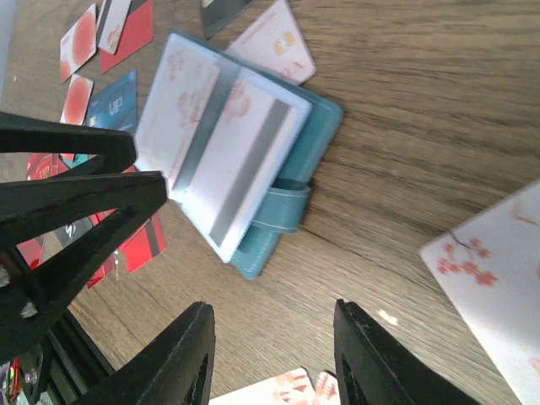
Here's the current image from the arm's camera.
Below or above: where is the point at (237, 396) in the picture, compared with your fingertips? below
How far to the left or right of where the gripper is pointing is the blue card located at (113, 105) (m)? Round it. 0.14 m to the left
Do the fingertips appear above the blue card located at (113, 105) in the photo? no
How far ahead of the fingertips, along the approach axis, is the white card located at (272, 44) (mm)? approximately 136 mm
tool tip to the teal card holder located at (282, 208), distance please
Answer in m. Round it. approximately 0.07 m
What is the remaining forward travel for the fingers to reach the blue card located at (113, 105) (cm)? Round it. approximately 23 cm
